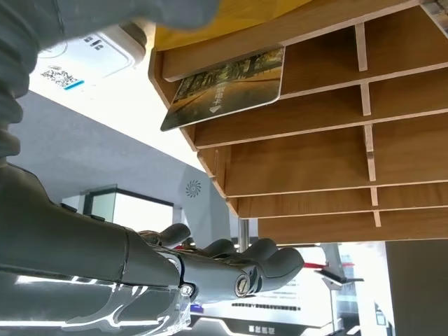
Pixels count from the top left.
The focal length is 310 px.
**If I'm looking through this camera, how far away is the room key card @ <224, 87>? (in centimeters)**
Around 13.0 centimeters.

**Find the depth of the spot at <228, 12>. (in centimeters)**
Approximately 14.0 centimeters.

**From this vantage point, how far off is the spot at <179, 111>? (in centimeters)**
About 13.4 centimeters.

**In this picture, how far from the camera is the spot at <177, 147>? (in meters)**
It's 0.393 meters away.

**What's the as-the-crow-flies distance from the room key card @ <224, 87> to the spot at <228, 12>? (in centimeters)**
3.8 centimeters or so.

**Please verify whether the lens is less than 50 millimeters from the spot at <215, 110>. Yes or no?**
no

